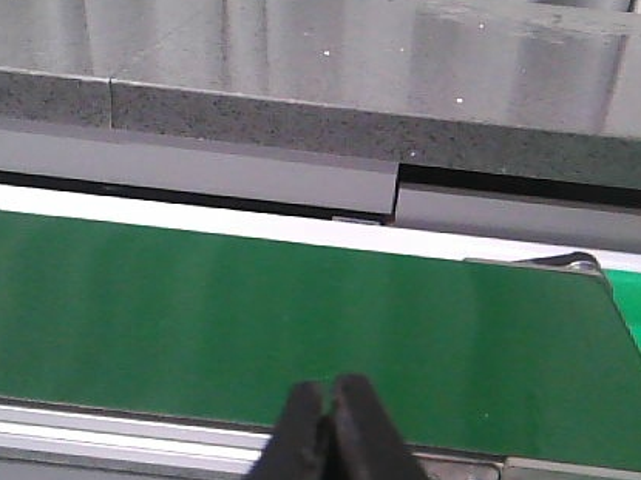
> The spot at pixel <192, 136> and the spot at pixel <226, 368>: which is further from the camera?
A. the spot at pixel <226, 368>
B. the spot at pixel <192, 136>
B. the spot at pixel <192, 136>
> Please verify whether the lens is less than 150 millimeters from the spot at pixel <94, 408>.
A. No
B. Yes
A. No
> Does the spot at pixel <623, 241> lie farther from the camera than the spot at pixel <383, 398>?
A. No
B. Yes
B. Yes
> I want to know how far the spot at pixel <400, 454> is from the camera.
A. 48 millimeters
B. 26 millimeters
C. 89 millimeters
C. 89 millimeters
> Can you tell how far the spot at pixel <169, 125> is from the camera?
A. 1243 millimeters
B. 578 millimeters
C. 269 millimeters
B. 578 millimeters
